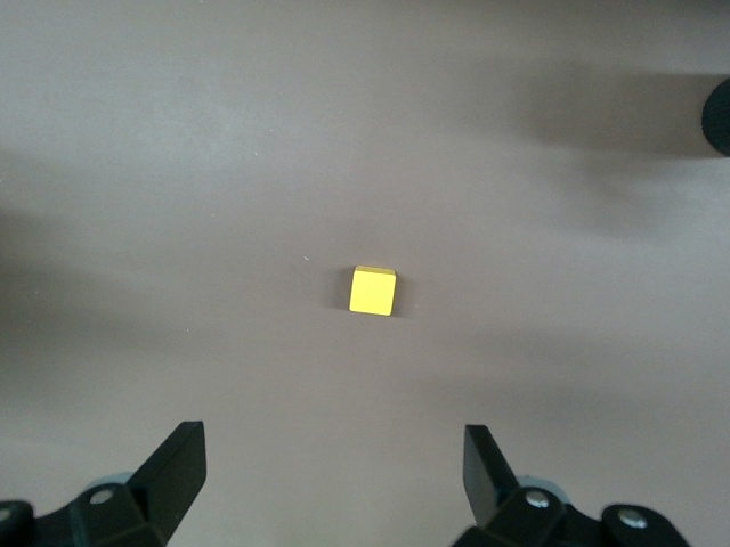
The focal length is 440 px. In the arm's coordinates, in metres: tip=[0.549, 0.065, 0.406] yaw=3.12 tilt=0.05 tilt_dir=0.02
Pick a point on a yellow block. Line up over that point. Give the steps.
Yellow block: at (372, 292)
Spot straight below the gripper: (369, 289)
Error right in the picture ~ 0.003 m
Error up in the picture ~ -0.003 m
Picture right, in the arm's axes = (cos(yaw), sin(yaw)) = (cos(3.12), sin(3.12)) = (-1.000, 0.022)
Picture up, in the arm's axes = (-sin(yaw), cos(yaw)) = (-0.022, -1.000)
Move = error right * picture right + error up * picture up = 0.003 * (-1.000, 0.022) + (-0.003) * (-0.022, -1.000) = (-0.003, 0.003) m
Target = tip + move = (0.549, 0.065) + (-0.003, 0.003) = (0.546, 0.068) m
Distance to move = sqrt((-0.003)**2 + 0.003**2) = 0.004 m
Lined up already (within 0.02 m)? 0.004 < 0.02, so yes
